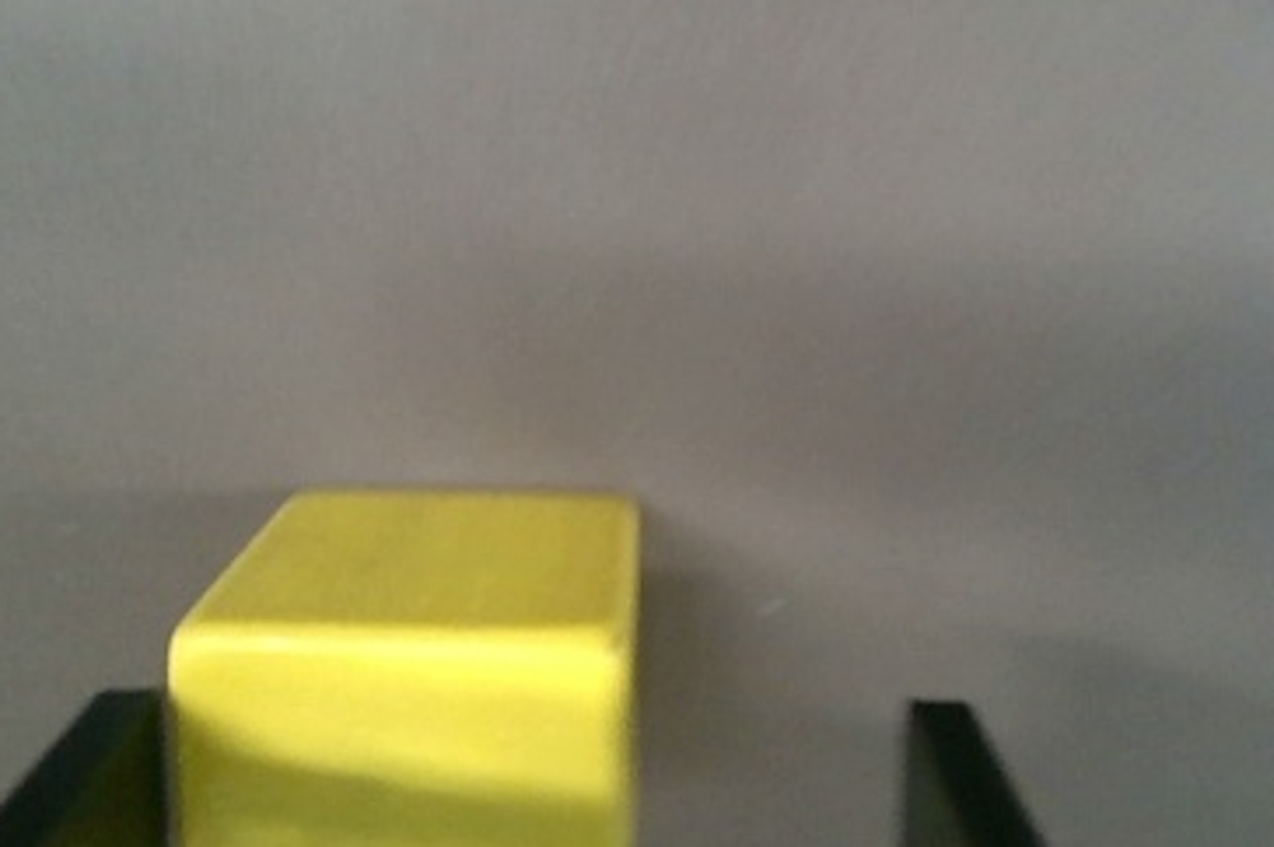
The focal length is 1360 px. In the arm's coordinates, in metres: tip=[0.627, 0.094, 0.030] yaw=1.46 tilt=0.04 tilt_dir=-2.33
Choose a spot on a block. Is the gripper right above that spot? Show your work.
Block: pixel (414, 806)
Where the gripper would land: (546, 743)
Error right in the image: about -0.012 m
Error up in the image: about 0.003 m
Image right, in the arm's axes = (cos(yaw), sin(yaw)) = (cos(1.46), sin(1.46)) = (0.111, 0.994)
Image up, in the arm's axes = (-sin(yaw), cos(yaw)) = (-0.994, 0.111)
Move = error right * image right + error up * image up = -0.012 * (0.111, 0.994) + 0.003 * (-0.994, 0.111) = (-0.004, -0.012) m
Goal = tip + move = (0.627, 0.094) + (-0.004, -0.012) = (0.623, 0.082) m
Length of the move = sqrt((-0.004)^2 + (-0.012)^2) = 0.013 m
Lined up (within 0.02 m)? 0.013 < 0.02, so yes
